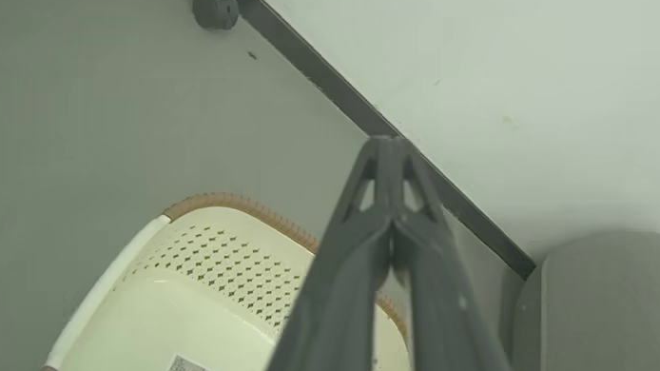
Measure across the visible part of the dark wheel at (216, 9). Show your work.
Actual span ~ 6.7 cm
Endpoints: (192, 8), (238, 10)
Span in pixels = sqrt((238 - 192)**2 + (10 - 8)**2) = 46 px
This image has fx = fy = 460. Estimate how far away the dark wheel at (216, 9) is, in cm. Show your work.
Depth = focal length * actual span / span in pixels = 460 * 6.7 / 46 = 67.0 cm
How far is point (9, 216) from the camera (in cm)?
41.6
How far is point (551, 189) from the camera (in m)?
0.778
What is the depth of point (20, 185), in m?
0.433
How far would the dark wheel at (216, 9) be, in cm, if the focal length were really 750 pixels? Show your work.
Depth = focal length * actual span / span in pixels = 750 * 6.7 / 46 = 109.2 cm
